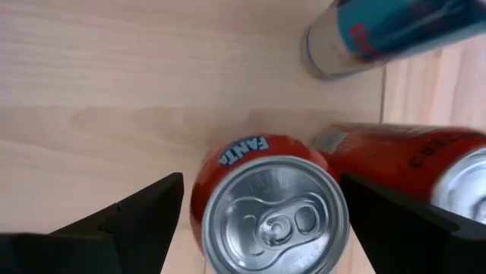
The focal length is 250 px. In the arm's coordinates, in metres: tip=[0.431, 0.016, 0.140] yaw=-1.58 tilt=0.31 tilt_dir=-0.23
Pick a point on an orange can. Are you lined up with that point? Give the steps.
Orange can: pixel (269, 209)
Going straight down, the gripper lands at: (265, 180)
Error right in the image ≈ -0.002 m
Error up in the image ≈ -0.006 m
Image right, in the arm's axes = (cos(yaw), sin(yaw)) = (cos(-1.58), sin(-1.58)) = (-0.009, -1.000)
Image up, in the arm's axes = (-sin(yaw), cos(yaw)) = (1.000, -0.009)
Move = error right · image right + error up · image up = -0.002 · (-0.009, -1.000) + (-0.006) · (1.000, -0.009) = (-0.006, 0.002) m
New position = tip + move = (0.431, 0.016) + (-0.006, 0.002) = (0.425, 0.018) m
Distance to move = √((-0.006)² + 0.002²) = 0.006 m
Lined up (within 0.02 m)? 0.006 < 0.02, so yes
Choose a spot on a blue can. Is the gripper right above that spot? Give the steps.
Blue can: pixel (367, 33)
Going straight down, the gripper lands at: (265, 180)
Error right in the image ≈ 0.055 m
Error up in the image ≈ 0.071 m
Image right, in the arm's axes = (cos(yaw), sin(yaw)) = (cos(-1.58), sin(-1.58)) = (-0.009, -1.000)
Image up, in the arm's axes = (-sin(yaw), cos(yaw)) = (1.000, -0.009)
Move = error right · image right + error up · image up = 0.055 · (-0.009, -1.000) + 0.071 · (1.000, -0.009) = (0.071, -0.056) m
New position = tip + move = (0.431, 0.016) + (0.071, -0.056) = (0.502, -0.040) m
Distance to move = √(0.071² + (-0.056)²) = 0.090 m
Lined up (within 0.02 m)? 0.090 ≥ 0.02, so no
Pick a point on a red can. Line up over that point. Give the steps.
Red can: pixel (424, 160)
Going straight down, the gripper lands at: (265, 180)
Error right in the image ≈ 0.065 m
Error up in the image ≈ 0.010 m
Image right, in the arm's axes = (cos(yaw), sin(yaw)) = (cos(-1.58), sin(-1.58)) = (-0.009, -1.000)
Image up, in the arm's axes = (-sin(yaw), cos(yaw)) = (1.000, -0.009)
Move = error right · image right + error up · image up = 0.065 · (-0.009, -1.000) + 0.010 · (1.000, -0.009) = (0.009, -0.065) m
New position = tip + move = (0.431, 0.016) + (0.009, -0.065) = (0.440, -0.049) m
Distance to move = √(0.009² + (-0.065)²) = 0.066 m
Lined up before the move (within 0.02 m)? 0.066 ≥ 0.02, so no
